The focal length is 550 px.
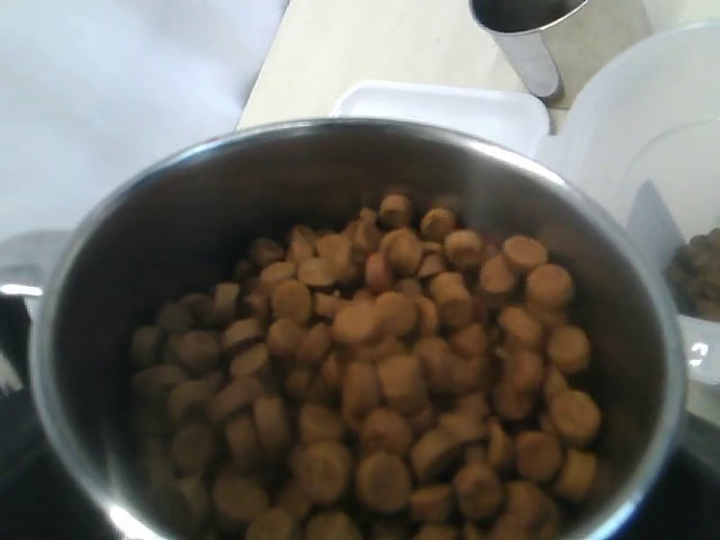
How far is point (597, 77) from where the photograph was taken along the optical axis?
0.146m

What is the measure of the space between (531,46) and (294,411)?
0.883 ft

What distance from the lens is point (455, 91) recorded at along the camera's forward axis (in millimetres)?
386

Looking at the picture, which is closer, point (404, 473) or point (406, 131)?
point (404, 473)

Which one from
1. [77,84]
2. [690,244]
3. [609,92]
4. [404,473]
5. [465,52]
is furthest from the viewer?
[77,84]

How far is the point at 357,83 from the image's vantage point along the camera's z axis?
0.461 metres

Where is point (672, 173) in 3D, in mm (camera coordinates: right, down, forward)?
(102, -23, 182)

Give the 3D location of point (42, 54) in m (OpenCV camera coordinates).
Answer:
(-0.237, -0.143, 0.421)

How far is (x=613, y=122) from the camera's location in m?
0.153

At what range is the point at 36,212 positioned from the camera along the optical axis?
1.429ft

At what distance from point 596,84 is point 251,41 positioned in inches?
18.55

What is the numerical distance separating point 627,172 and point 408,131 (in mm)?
97

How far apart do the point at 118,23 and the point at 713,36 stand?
447 mm

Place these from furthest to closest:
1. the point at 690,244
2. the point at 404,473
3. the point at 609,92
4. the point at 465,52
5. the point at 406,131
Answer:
the point at 465,52 > the point at 690,244 > the point at 609,92 > the point at 406,131 > the point at 404,473

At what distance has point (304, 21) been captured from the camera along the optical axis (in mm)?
550

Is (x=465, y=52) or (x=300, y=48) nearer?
(x=465, y=52)

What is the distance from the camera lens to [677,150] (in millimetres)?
173

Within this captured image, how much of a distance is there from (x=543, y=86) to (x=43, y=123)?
1.196 ft

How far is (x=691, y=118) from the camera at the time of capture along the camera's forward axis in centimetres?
16.3

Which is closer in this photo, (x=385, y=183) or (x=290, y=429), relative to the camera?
(x=290, y=429)

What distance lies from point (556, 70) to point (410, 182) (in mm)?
240

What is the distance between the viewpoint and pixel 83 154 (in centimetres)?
45.4

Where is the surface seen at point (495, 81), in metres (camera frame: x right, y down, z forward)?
(0.093, -0.110, 0.376)
